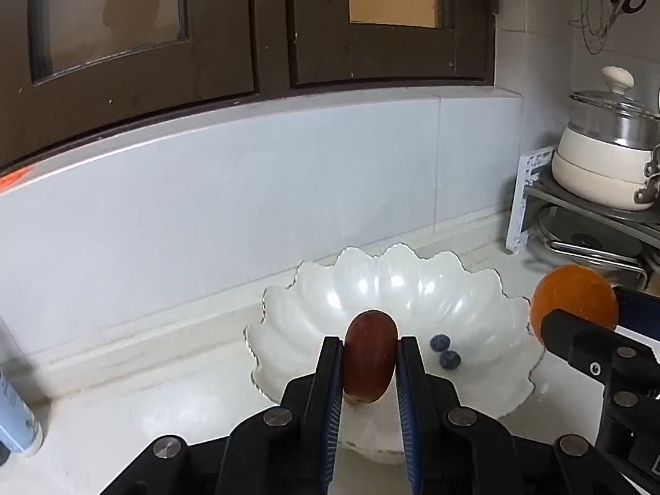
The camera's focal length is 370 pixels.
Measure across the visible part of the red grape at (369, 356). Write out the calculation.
Real size ≈ 3.2 cm
Edge pixels: (367, 403), (373, 309)
Apparent size = sqrt((373 - 367)^2 + (403 - 309)^2) = 94 px
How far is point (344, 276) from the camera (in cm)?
44.5
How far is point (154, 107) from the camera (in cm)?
33.1
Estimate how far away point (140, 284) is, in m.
0.341
